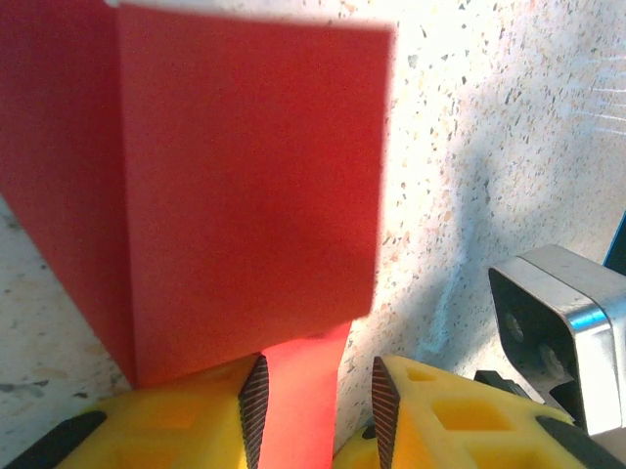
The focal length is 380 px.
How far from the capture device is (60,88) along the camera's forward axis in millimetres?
48

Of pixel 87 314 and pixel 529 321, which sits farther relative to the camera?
pixel 529 321

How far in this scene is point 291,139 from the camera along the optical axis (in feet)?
0.239

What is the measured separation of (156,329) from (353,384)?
0.083m

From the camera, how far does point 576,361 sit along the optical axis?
9.4 centimetres

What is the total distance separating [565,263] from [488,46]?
0.070 metres

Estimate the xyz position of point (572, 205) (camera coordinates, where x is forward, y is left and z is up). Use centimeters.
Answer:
(25.4, -17.5, 1.9)

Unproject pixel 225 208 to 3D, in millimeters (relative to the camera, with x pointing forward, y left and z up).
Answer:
(67, 15, 4)

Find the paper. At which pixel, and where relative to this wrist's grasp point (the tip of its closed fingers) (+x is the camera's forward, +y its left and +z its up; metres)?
(245,195), offset (-0.024, 0.014, 0.041)

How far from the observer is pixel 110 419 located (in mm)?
60

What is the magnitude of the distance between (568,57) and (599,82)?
2.38 inches

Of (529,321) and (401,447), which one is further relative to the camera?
(529,321)

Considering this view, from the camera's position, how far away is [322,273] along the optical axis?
9.1 cm

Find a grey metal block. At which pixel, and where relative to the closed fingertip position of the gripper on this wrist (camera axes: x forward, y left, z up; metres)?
(558, 333), offset (0.005, -0.063, 0.008)

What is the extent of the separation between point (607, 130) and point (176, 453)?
12.25 inches

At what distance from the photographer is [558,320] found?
0.095 metres

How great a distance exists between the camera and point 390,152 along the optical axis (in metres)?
0.101

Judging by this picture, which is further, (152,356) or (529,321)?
(529,321)

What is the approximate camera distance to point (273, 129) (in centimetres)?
6.9
